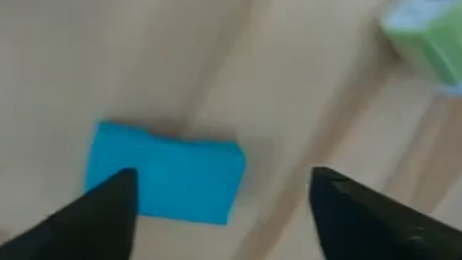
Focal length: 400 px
Q: in the gripper frame, how should the end effector translate to align with the green-and-white block at (446, 31)? Answer in a sentence.
It needs 81 mm right and 35 mm up.
By how much should the gripper move forward to bring its tips level with the teal block at (165, 173)? Answer in a sentence.
The teal block at (165, 173) is 49 mm ahead.
Sideways distance, fingertips to the teal block at (165, 173)? Tell me briefly.
Just about 21 mm left.
